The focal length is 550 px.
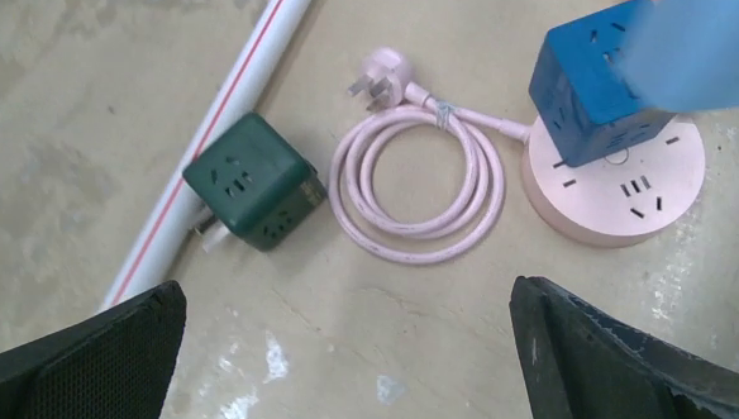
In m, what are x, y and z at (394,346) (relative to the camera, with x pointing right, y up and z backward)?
(0.015, -0.081, -0.326)

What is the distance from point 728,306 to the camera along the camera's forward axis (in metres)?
0.308

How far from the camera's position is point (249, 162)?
1.009ft

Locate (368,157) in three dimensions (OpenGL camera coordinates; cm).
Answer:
(0.0, 3.4, -35.4)

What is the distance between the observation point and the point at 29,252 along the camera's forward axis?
373 mm

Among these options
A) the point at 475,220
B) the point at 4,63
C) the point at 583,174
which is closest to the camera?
the point at 583,174

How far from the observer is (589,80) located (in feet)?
0.866

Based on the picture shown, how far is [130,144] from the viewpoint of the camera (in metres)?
0.387

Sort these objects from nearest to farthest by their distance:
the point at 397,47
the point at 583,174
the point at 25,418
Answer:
the point at 25,418
the point at 583,174
the point at 397,47

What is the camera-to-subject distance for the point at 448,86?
36.9 cm

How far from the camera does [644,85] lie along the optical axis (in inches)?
5.84

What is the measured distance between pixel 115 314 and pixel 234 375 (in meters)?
0.237

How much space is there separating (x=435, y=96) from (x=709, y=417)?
12.63 inches

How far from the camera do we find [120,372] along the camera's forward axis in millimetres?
109

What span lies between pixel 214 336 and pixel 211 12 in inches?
9.42

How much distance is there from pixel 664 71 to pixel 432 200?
0.212m

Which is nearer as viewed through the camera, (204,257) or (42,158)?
(204,257)

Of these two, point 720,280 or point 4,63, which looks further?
point 4,63

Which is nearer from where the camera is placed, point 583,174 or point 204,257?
point 583,174

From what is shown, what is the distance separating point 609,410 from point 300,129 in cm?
30.9

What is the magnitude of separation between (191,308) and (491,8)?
0.289 m

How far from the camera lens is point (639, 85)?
150 mm

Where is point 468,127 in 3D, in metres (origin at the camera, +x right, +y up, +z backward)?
(0.064, 0.053, -0.350)
